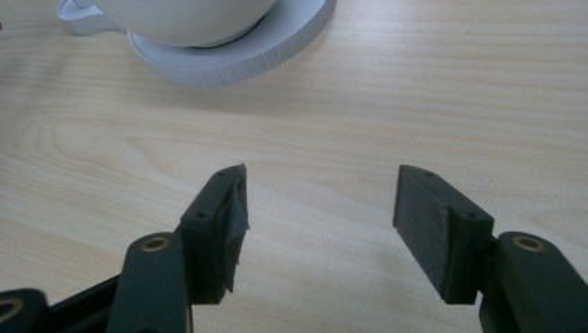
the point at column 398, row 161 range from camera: 15.5 cm
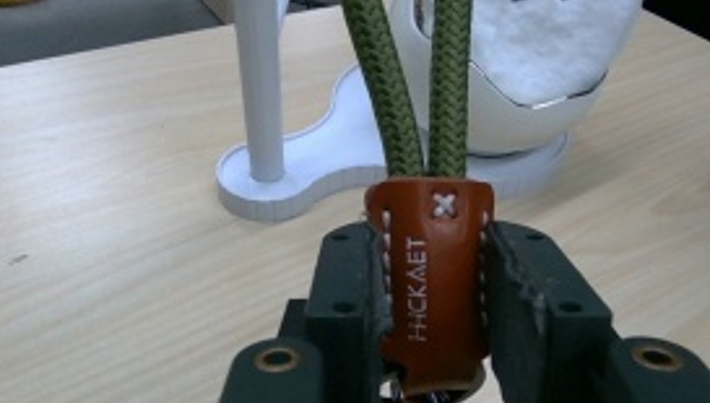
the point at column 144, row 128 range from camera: 38.3 cm
